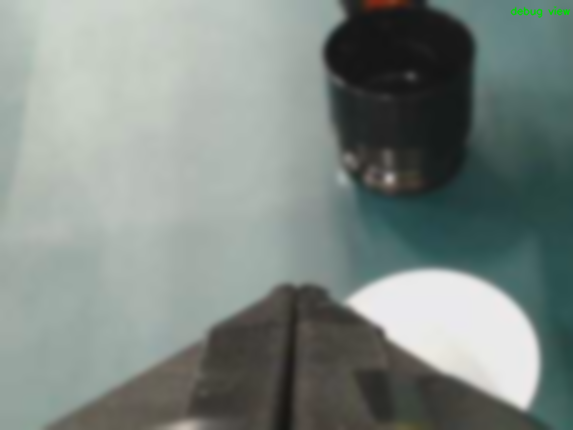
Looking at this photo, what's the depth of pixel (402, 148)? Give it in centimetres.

44.9

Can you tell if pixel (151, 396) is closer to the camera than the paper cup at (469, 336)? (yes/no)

yes

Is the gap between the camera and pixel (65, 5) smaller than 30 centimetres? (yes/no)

no

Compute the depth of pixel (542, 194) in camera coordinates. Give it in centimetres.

46.7

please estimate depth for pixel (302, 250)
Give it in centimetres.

46.9

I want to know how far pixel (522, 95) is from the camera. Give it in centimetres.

52.1

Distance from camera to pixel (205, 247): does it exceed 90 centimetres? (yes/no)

no

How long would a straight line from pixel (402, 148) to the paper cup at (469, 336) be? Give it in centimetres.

12.1

